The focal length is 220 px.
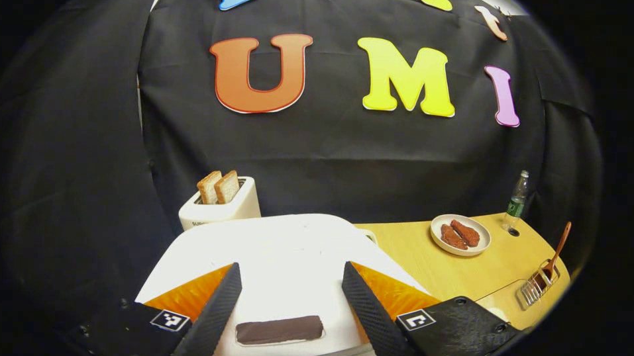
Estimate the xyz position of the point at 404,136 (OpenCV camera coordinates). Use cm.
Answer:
(29.2, -15.6, 64.8)

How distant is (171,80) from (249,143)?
0.39m

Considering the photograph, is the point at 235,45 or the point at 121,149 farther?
the point at 235,45

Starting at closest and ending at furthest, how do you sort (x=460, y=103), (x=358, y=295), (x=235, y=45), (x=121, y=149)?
1. (x=358, y=295)
2. (x=121, y=149)
3. (x=235, y=45)
4. (x=460, y=103)

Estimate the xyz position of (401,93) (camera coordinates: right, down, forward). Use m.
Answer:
(0.282, -0.315, 0.608)

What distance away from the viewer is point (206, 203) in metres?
0.39

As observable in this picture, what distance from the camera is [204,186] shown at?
1.268ft

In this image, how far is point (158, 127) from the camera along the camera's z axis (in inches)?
21.84

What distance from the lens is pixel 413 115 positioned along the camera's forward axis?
2.067 feet

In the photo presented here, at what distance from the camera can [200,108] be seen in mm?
567

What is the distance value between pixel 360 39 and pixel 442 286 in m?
0.81

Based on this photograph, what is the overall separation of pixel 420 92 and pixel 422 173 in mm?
316

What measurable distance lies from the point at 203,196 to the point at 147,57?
66.3 cm

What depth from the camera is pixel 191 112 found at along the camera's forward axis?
0.56m

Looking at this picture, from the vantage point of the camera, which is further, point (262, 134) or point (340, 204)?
point (340, 204)

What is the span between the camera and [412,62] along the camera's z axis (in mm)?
574

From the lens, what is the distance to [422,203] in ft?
2.35

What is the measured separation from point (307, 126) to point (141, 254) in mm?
764

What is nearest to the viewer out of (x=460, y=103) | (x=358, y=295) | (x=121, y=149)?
(x=358, y=295)

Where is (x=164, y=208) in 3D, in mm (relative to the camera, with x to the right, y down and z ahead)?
(-552, 126, 617)

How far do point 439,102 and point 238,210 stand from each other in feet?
2.42

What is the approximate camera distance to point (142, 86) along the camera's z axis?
48.5cm
